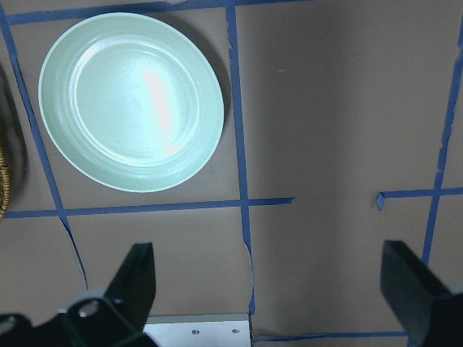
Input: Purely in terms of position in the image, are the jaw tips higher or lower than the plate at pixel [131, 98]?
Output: Lower
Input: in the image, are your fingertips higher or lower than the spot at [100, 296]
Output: Higher
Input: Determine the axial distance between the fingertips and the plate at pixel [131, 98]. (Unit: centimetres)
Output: Around 26.9 cm
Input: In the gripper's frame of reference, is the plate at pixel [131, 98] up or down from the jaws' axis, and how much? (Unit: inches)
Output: Up by 1.9 in
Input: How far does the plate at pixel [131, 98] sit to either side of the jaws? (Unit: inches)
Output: Left by 5.3 in
